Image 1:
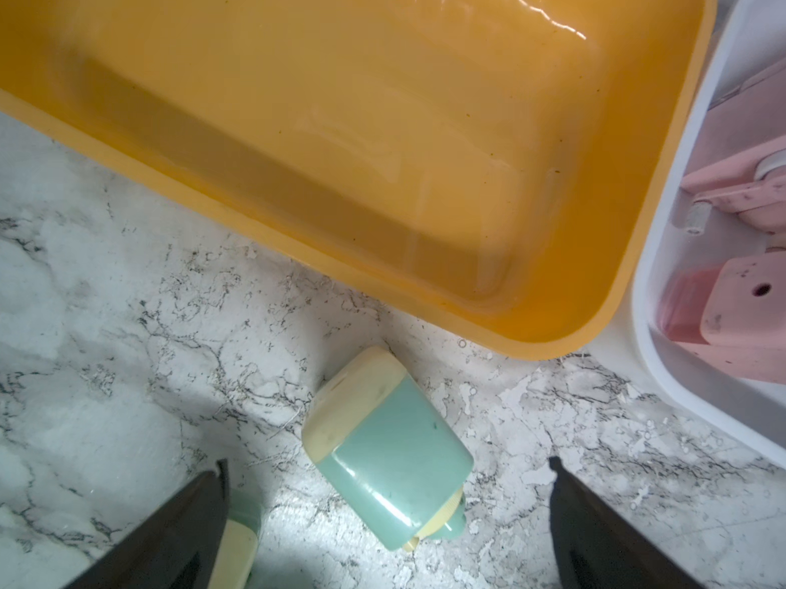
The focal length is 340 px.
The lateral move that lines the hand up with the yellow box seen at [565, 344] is 3.4 inches right.
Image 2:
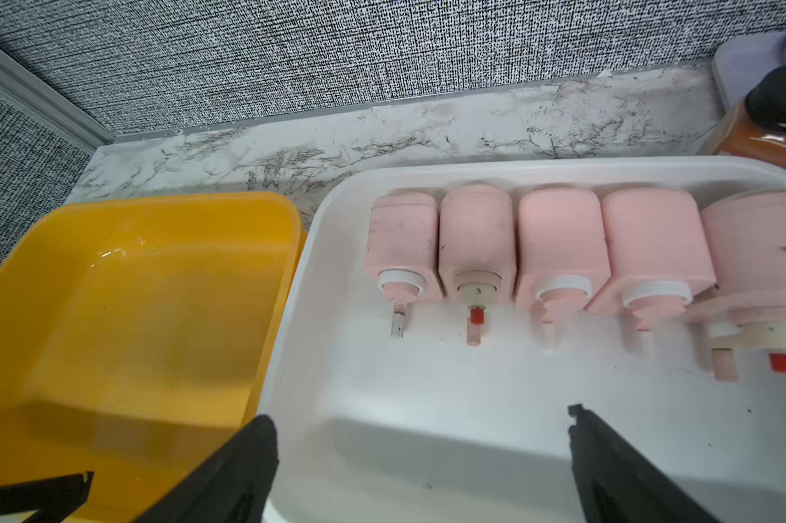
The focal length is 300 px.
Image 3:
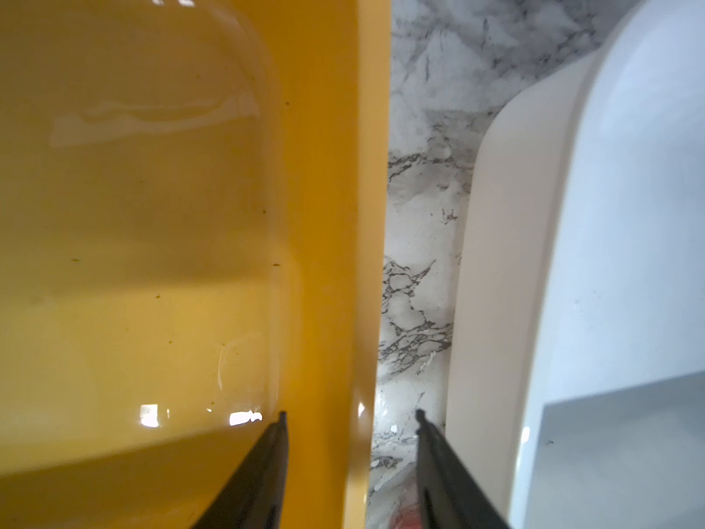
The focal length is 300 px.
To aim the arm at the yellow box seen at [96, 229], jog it 3.8 inches left and 2.0 inches up.
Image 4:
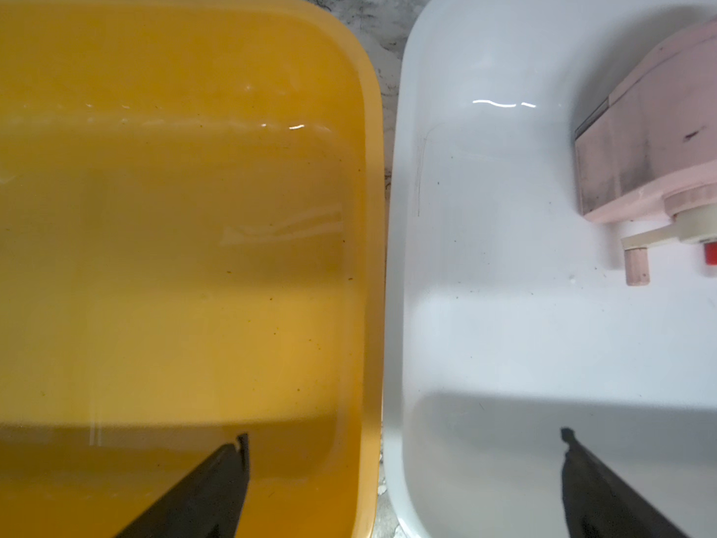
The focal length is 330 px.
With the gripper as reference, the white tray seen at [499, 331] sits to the right.
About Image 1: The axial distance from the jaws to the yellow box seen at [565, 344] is 2.7 inches.
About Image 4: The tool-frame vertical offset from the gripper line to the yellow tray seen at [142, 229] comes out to 0.8 inches up.
